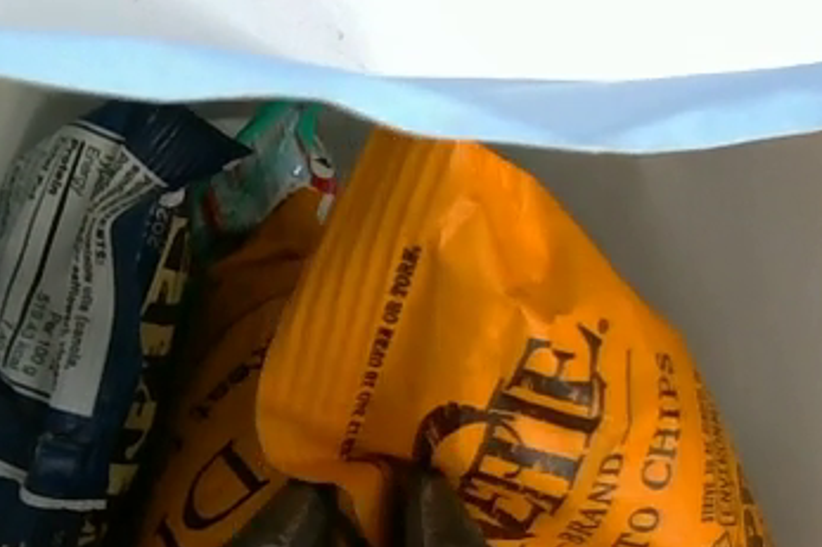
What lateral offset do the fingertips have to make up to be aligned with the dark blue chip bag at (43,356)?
6 centimetres left
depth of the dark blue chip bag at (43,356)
16 centimetres
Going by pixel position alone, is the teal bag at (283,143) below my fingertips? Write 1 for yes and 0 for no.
0
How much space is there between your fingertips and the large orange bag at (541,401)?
4 centimetres
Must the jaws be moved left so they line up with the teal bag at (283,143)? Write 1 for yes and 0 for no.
1
